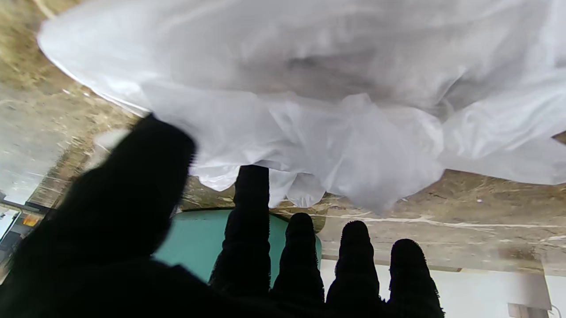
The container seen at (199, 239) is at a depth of 29 centimeters.
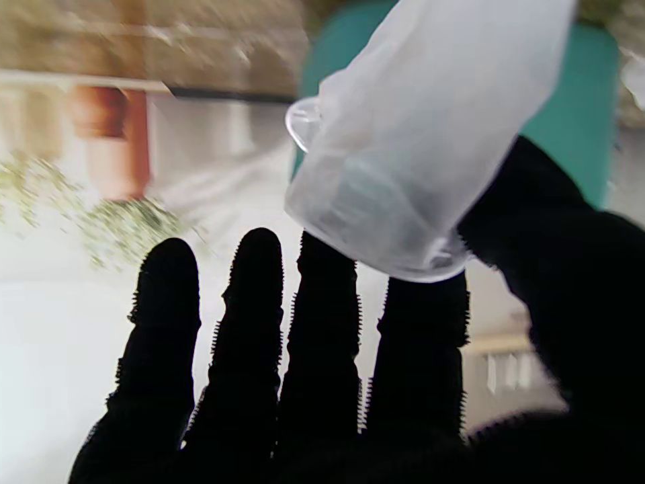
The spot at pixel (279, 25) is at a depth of 28 centimeters.
